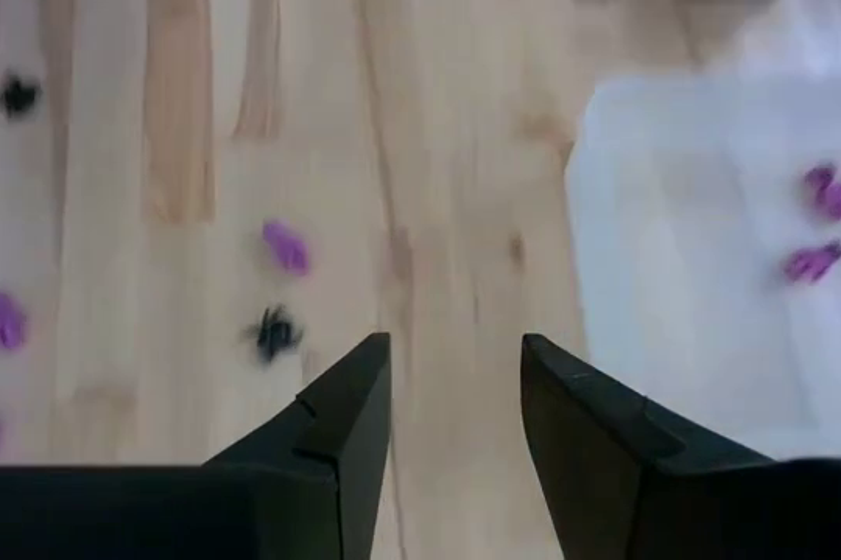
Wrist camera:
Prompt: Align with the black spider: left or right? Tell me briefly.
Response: Confirmed: left.

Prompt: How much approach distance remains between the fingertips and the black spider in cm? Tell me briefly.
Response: Approximately 15.2 cm.

